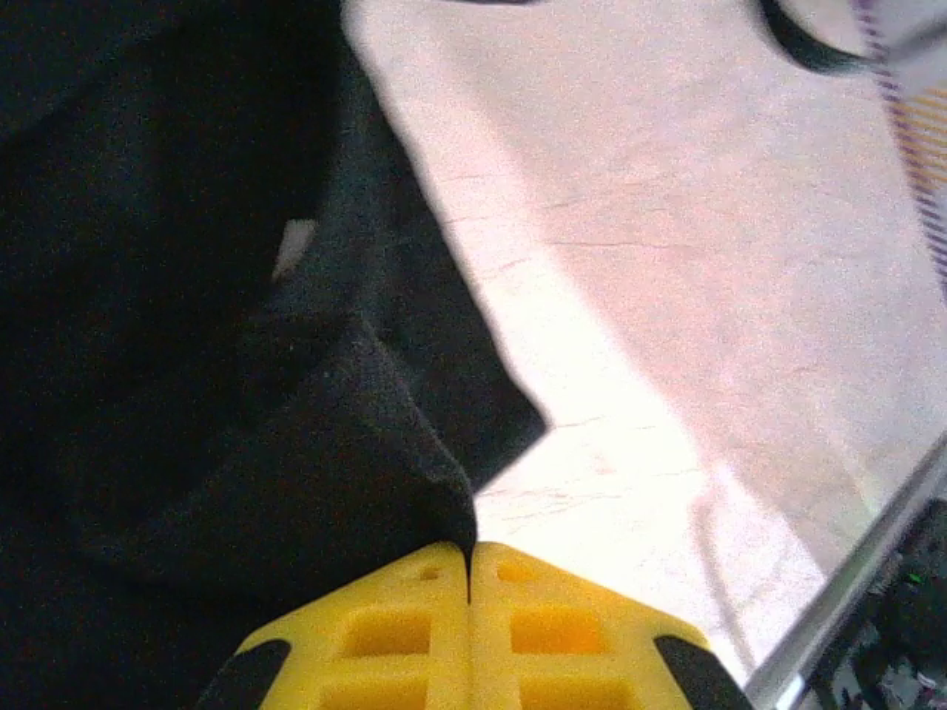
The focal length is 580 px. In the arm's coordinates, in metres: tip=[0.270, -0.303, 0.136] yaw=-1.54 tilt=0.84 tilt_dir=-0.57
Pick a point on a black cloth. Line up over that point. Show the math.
Black cloth: at (156, 133)
Spot straight below the gripper: (282, 530)
Gap right in the picture ~ -0.048 m
Gap up in the picture ~ 0.121 m
Picture right, in the arm's axes = (cos(yaw), sin(yaw)) = (cos(-1.54), sin(-1.54)) = (0.031, -1.000)
Picture up, in the arm's axes = (-sin(yaw), cos(yaw)) = (1.000, 0.031)
Move = gap right * picture right + gap up * picture up = -0.048 * (0.031, -1.000) + 0.121 * (1.000, 0.031) = (0.120, 0.052) m
Goal = tip + move = (0.270, -0.303) + (0.120, 0.052) = (0.390, -0.251) m
Distance to move = sqrt(0.120**2 + 0.052**2) = 0.131 m
Lined up before moving (within 0.02 m)? 0.131 >= 0.02, so no
